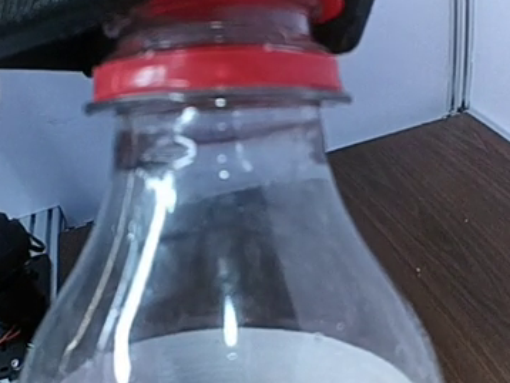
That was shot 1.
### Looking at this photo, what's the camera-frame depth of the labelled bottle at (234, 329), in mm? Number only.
55

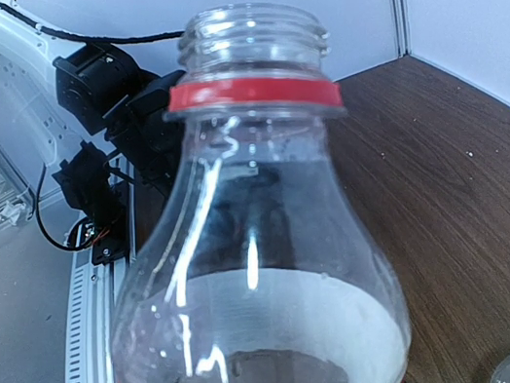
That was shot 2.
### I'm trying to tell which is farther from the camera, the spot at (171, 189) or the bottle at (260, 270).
spot at (171, 189)

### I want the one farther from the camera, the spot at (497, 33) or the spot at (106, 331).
spot at (497, 33)

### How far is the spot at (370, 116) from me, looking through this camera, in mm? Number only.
564

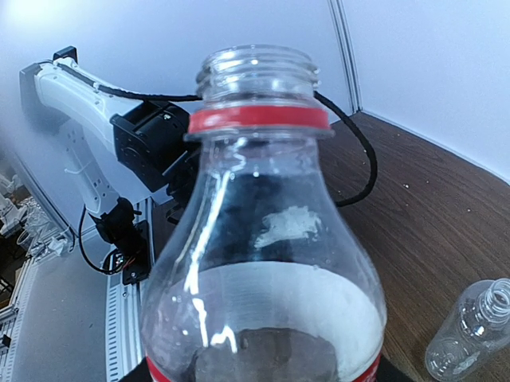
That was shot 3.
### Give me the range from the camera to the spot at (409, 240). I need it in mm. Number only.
392

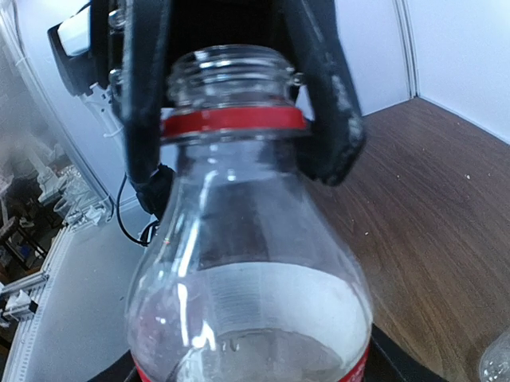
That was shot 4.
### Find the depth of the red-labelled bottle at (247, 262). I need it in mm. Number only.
62

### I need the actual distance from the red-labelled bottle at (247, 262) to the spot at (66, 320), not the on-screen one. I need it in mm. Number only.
625

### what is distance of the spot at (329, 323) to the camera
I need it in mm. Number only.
60

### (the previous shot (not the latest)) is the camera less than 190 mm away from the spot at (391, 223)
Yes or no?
No

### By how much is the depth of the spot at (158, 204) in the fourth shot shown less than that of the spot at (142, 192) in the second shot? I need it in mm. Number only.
94

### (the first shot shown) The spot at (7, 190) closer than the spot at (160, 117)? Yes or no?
No

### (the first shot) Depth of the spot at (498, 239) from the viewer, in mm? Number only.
536

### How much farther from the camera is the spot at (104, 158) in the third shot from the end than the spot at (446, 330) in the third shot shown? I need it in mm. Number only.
292

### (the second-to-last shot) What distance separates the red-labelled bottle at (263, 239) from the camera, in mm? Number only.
56

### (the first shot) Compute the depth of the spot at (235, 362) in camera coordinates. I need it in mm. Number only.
54

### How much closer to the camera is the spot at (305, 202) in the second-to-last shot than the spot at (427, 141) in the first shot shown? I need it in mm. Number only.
669

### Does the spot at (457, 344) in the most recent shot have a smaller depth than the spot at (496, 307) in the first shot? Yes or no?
Yes

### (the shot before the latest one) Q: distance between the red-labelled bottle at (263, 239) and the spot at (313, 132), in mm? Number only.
27

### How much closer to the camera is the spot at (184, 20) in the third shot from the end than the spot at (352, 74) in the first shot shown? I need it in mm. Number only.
174

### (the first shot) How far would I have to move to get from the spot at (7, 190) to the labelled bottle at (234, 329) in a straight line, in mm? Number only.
716

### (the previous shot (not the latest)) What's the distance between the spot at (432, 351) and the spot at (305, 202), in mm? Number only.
301

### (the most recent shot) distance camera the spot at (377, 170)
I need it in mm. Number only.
503

